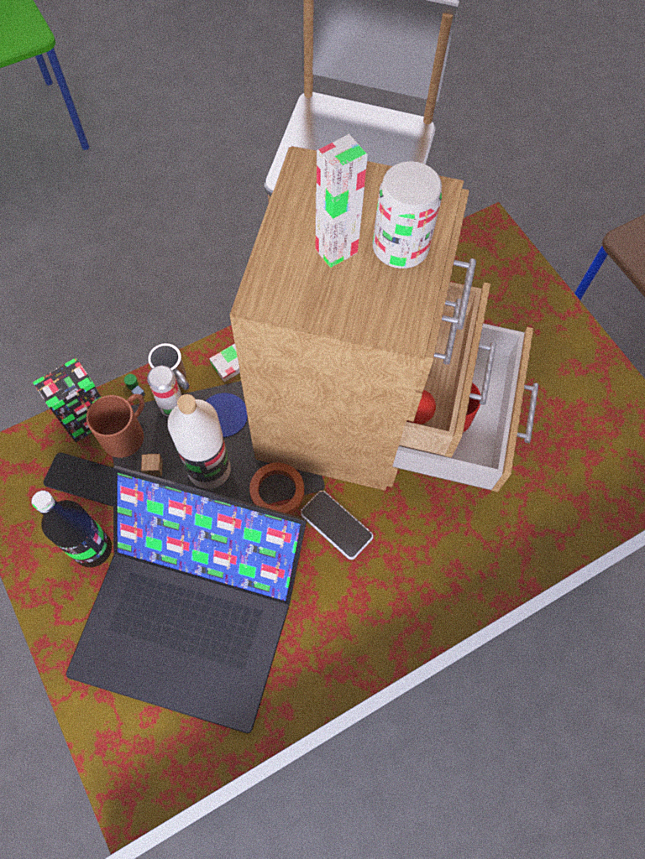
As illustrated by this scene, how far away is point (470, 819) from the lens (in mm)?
1909

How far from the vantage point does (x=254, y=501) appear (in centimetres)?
145.7

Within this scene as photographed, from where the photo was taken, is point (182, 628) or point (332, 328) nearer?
point (332, 328)

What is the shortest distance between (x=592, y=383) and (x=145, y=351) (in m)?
1.450

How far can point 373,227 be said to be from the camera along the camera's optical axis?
1085 mm

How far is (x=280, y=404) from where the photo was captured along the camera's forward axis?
1.243 m

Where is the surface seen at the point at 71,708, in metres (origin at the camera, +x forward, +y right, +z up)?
(1.321, -0.449, -0.500)

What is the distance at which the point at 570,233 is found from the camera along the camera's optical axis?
2674 mm

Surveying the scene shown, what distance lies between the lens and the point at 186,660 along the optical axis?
1.346 m

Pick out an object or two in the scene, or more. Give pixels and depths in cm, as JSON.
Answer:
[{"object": "laptop", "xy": [190, 600], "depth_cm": 139.0}, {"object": "bottle", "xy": [199, 442], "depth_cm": 127.7}]

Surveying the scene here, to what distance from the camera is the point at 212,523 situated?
1316 mm

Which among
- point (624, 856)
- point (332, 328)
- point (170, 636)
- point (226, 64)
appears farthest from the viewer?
point (226, 64)

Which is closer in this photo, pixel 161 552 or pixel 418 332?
pixel 418 332

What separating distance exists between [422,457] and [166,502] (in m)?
0.465

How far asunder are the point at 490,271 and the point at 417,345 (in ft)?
2.626

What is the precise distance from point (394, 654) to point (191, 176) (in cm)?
203.2

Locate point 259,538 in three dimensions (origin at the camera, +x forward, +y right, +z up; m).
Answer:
(1.311, -0.113, -0.195)

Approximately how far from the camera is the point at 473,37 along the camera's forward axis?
10.081ft
